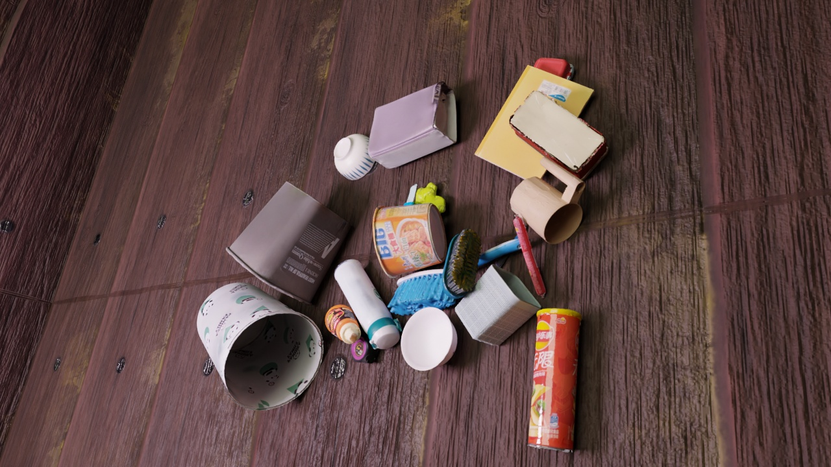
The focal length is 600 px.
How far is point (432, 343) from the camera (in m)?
1.086
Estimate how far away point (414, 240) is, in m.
1.136
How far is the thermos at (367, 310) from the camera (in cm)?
126.6
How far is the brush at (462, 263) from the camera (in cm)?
108.0
